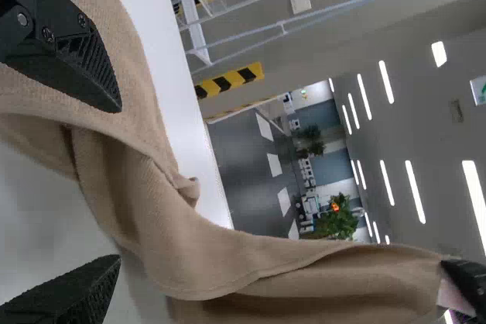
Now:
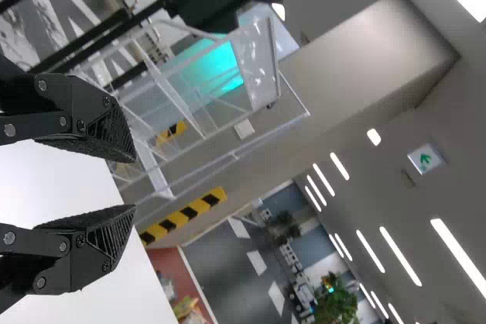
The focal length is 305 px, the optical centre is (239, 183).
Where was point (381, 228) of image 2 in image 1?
[407, 162]
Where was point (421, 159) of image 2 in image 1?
[483, 88]
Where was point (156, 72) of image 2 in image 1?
out of view
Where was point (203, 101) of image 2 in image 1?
out of view
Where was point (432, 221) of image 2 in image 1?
[464, 162]
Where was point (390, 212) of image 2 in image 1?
[422, 147]
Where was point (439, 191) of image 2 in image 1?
[485, 131]
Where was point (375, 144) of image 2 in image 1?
[438, 65]
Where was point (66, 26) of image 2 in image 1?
out of view
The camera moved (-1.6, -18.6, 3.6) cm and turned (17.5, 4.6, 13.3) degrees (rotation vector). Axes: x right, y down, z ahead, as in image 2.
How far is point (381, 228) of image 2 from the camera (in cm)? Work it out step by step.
Same point in image 1: (407, 162)
Lens distortion: small
Corrected for the turn = (407, 162) rotated by (-17.5, -4.6, -13.3) degrees = (379, 220)
Disparity in y = 220 - 228 = -8 px, too small to triangulate
Depth by eye ≈ 600.6 cm
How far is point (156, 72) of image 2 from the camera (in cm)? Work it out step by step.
Same point in image 1: out of view, so can't triangulate
Depth by eye ≈ 134.4 cm
